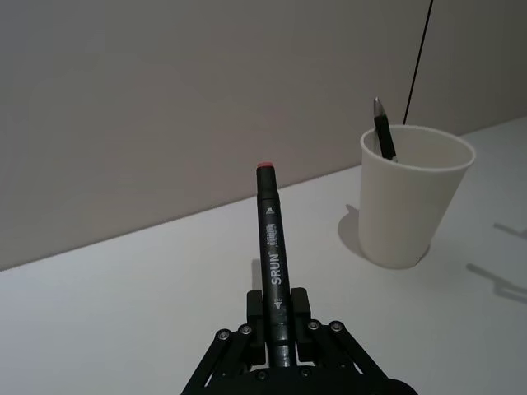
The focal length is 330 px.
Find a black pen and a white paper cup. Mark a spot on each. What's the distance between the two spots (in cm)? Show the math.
Black pen: at (380, 115), depth ≈ 27.7 cm
White paper cup: at (407, 195), depth ≈ 24.6 cm
Gap in the image plane ≈ 6.9 cm
Depth gap = 27.7 - 24.6 = 3.1 cm
Distance = √(gap in the image plane² + depth gap²) = √(6.9² + 3.1²) = 7.6 cm
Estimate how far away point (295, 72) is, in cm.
35.8
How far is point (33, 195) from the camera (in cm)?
28.8
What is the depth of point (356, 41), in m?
0.375
